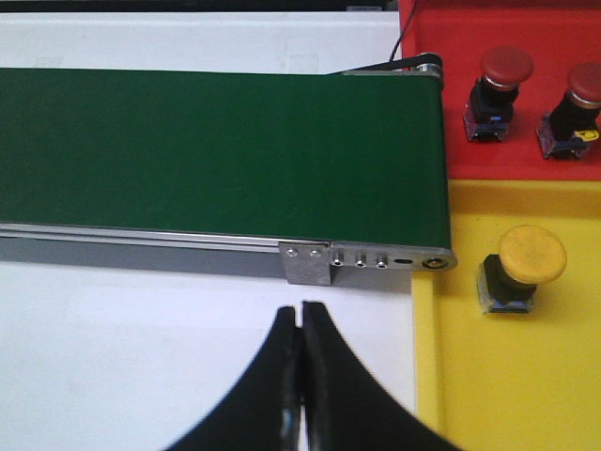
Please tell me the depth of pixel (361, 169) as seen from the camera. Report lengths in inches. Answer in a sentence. Pixel (361, 169) appears at a camera distance of 12.8 in.
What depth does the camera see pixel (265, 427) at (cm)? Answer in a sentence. Measured from the camera, pixel (265, 427) is 6.6 cm away.
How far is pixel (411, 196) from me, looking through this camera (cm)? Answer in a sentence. Along the camera's viewing axis, pixel (411, 196) is 31.2 cm out.
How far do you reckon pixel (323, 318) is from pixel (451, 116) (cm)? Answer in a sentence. The Euclidean distance from pixel (323, 318) to pixel (451, 116) measures 37.4 cm.
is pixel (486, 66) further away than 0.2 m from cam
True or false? true
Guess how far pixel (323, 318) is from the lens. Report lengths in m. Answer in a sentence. In camera coordinates, pixel (323, 318) has a depth of 0.103 m.
